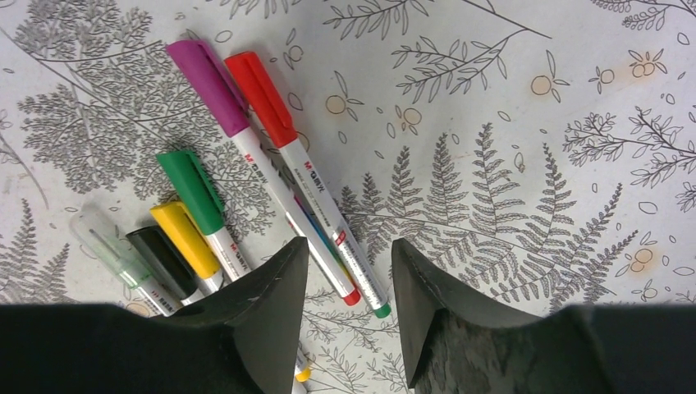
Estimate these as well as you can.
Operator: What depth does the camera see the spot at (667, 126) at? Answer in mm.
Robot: About 156 mm from the camera.
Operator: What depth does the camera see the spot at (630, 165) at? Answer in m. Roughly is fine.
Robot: 0.16 m.
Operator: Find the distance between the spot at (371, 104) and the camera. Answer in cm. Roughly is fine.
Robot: 15 cm or so.
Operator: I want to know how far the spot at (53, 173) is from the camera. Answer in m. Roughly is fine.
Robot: 0.17 m, roughly.
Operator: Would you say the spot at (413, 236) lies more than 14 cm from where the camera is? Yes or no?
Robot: Yes
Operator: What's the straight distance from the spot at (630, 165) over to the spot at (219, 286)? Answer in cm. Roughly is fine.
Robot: About 21 cm.
